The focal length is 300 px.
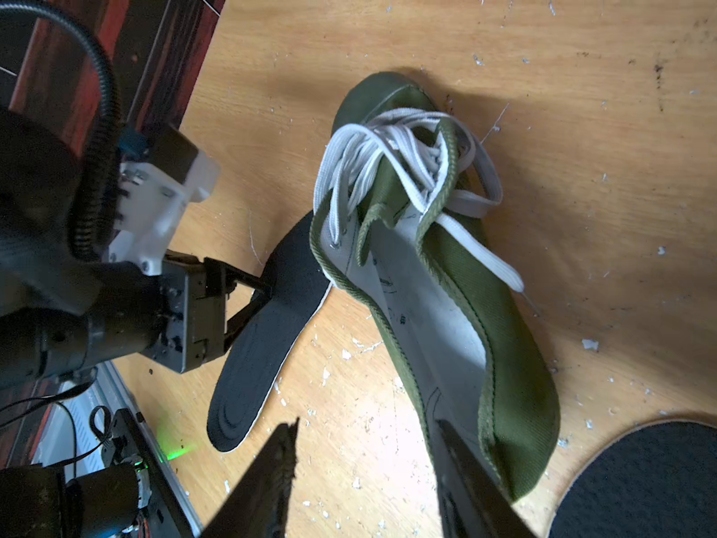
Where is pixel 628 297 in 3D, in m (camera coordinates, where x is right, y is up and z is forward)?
(0.141, -0.014, 0.161)

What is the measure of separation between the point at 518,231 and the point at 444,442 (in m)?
0.15

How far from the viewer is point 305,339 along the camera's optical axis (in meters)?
0.27

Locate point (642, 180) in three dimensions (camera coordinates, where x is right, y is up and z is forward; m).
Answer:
(0.153, 0.044, 0.165)

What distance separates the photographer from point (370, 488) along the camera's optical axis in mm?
217

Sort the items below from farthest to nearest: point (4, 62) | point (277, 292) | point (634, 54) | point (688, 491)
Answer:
point (4, 62)
point (277, 292)
point (634, 54)
point (688, 491)

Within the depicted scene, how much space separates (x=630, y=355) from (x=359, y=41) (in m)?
0.31

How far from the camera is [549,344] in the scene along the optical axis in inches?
6.90

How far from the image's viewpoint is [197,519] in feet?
1.00

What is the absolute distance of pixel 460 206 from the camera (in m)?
0.15

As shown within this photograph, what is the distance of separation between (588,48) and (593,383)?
0.19 metres

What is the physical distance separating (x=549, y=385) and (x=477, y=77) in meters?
0.20

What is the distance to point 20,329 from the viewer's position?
0.14m

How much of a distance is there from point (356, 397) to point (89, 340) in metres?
0.17

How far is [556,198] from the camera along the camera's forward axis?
184 mm

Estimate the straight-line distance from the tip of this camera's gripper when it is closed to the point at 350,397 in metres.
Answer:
0.15

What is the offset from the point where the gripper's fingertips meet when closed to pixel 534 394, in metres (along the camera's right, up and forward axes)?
(0.082, -0.004, 0.044)

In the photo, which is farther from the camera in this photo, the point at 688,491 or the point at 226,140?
the point at 226,140

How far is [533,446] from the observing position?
0.14 meters

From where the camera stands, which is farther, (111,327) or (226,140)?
(226,140)

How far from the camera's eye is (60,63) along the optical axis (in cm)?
39.2

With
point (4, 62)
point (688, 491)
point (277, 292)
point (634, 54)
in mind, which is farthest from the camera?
point (4, 62)

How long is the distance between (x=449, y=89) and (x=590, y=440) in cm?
22.8

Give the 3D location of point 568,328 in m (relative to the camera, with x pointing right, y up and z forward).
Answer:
(0.118, -0.031, 0.172)

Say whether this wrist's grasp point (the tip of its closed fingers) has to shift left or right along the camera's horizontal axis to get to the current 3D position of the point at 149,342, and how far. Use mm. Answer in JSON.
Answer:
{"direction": "left", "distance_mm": 128}

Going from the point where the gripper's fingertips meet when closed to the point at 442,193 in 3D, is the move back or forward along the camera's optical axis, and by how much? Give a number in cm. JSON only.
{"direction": "forward", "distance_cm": 3.4}
